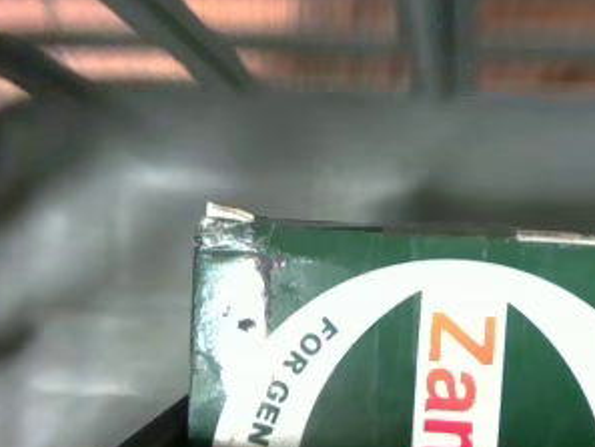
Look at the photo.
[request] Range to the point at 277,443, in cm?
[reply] 7.1
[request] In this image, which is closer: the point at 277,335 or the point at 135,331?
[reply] point at 277,335
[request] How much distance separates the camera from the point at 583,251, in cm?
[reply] 6.3
